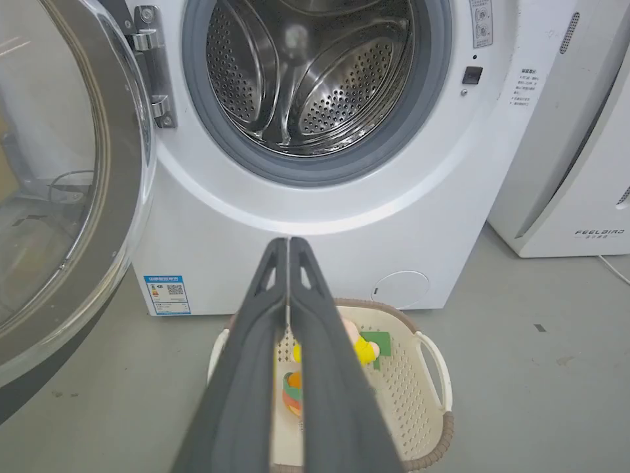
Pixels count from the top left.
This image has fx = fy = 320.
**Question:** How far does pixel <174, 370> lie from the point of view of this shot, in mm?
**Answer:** Approximately 568 mm

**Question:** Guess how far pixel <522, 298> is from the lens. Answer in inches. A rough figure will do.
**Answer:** Approximately 31 in

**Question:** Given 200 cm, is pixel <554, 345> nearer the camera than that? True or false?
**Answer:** True

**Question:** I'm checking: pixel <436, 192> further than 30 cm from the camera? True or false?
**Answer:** True

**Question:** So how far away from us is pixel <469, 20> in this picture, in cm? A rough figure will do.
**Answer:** Approximately 39 cm

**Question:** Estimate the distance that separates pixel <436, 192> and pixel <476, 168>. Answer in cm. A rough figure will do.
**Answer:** Approximately 7 cm

